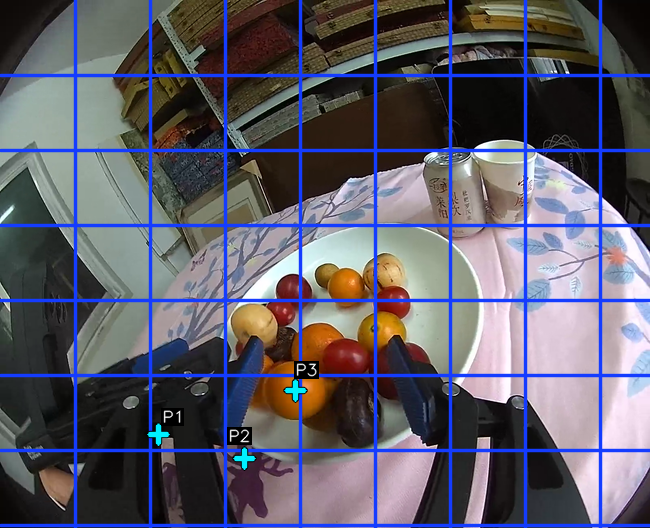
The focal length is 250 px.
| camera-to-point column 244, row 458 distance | 169 mm |
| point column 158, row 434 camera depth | 59 mm |
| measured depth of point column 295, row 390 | 129 mm |
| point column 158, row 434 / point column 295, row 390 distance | 82 mm |
